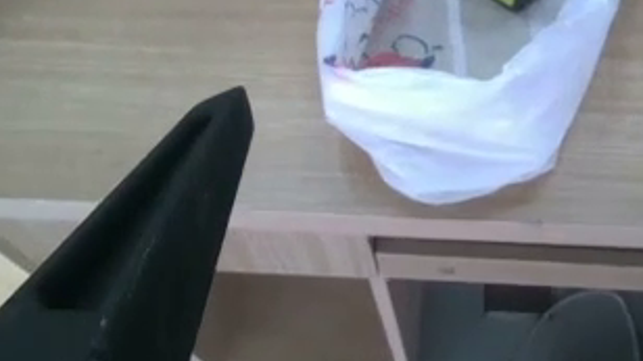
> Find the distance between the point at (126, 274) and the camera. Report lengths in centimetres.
Around 9.3 cm.
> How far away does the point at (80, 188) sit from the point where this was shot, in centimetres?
The point at (80, 188) sits about 49.0 cm away.
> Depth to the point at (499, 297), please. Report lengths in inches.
Estimated at 44.8 in.
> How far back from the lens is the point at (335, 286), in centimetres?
Approximately 105.6 cm.
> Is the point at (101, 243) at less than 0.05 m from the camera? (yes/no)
no
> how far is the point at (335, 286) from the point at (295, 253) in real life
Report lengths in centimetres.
Just about 51.5 cm.
